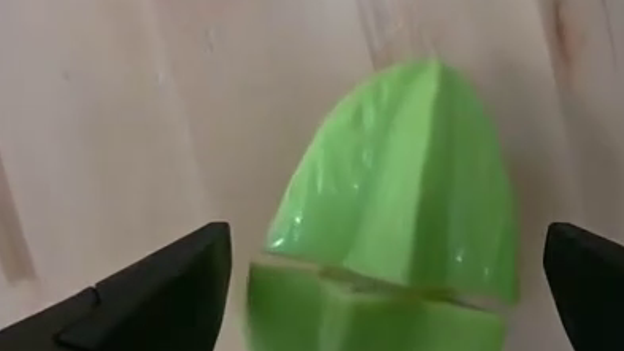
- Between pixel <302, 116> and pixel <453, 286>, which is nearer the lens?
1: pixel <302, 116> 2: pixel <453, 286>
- 2
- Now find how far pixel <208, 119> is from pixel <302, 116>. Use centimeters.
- 2.2 cm
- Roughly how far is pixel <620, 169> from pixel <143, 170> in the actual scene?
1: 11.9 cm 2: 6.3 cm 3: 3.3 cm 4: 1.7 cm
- 1
